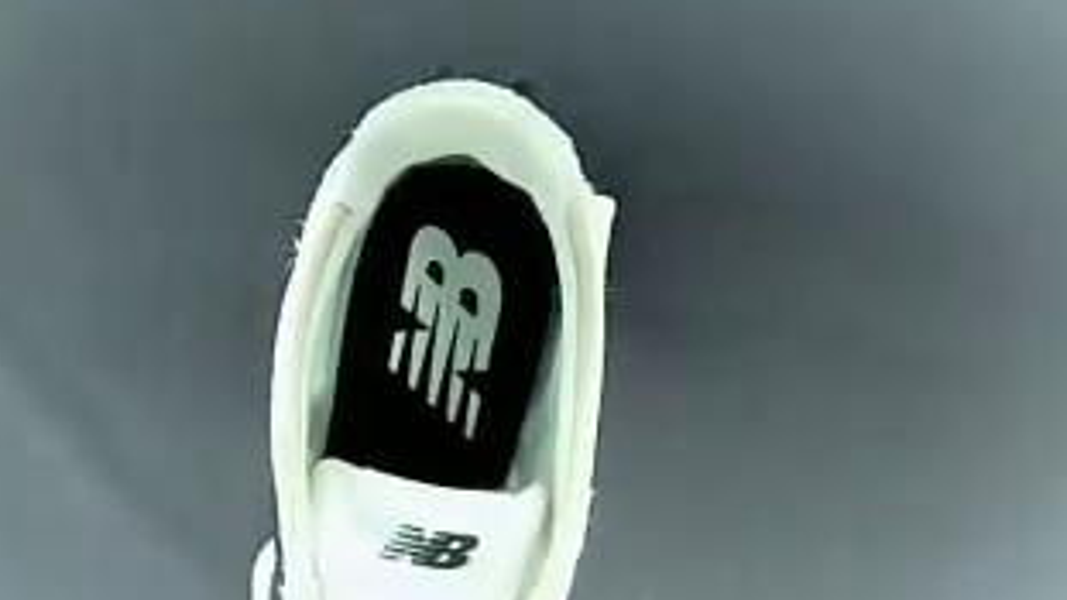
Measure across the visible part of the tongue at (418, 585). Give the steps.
Real span ≈ 4.8 cm
Endpoints: (325, 574), (519, 597)
Span in the image = sqrt((519 - 325)^2 + (597 - 574)^2) = 195 px
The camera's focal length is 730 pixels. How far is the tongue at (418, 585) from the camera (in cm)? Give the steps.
Depth = focal length * real span / span in the image = 730 * 4.8 / 195 = 18.0 cm
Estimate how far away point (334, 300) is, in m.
0.178
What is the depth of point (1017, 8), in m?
0.210
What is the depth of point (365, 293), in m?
0.209
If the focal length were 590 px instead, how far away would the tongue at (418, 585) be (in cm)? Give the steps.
Depth = focal length * real span / span in the image = 590 * 4.8 / 195 = 14.5 cm
